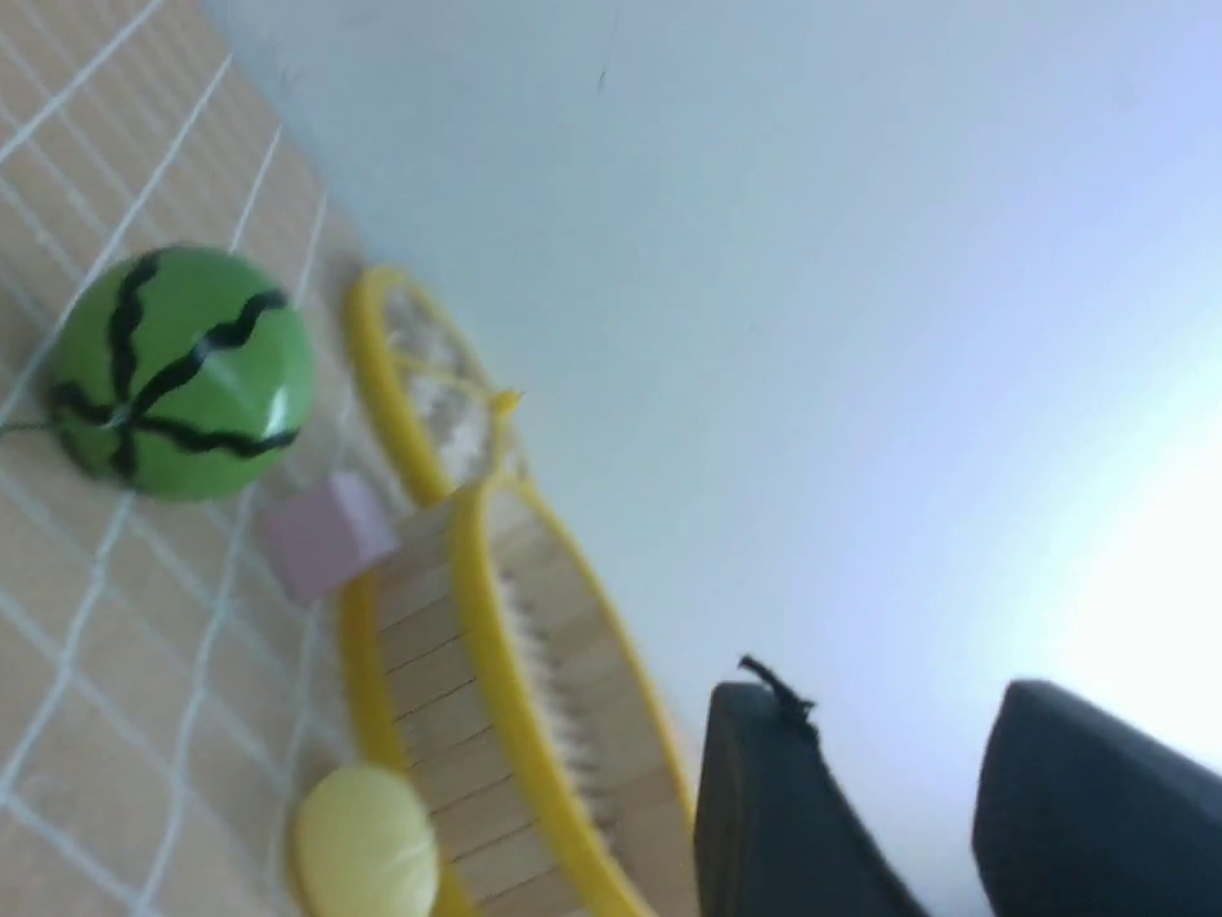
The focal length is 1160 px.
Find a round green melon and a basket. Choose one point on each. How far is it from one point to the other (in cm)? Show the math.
Round green melon: pixel (183, 349), depth ≈ 31.9 cm
Basket: pixel (498, 687), depth ≈ 41.8 cm
Offset across the image ≈ 14.3 cm
Depth offset = 41.8 − 31.9 = 9.9 cm
Distance = √(offset across the image² + depth offset²) = √(14.3² + 9.9²) = 17.4 cm
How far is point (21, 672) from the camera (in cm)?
28.3
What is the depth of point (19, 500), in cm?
31.4
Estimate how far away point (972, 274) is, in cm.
76.4
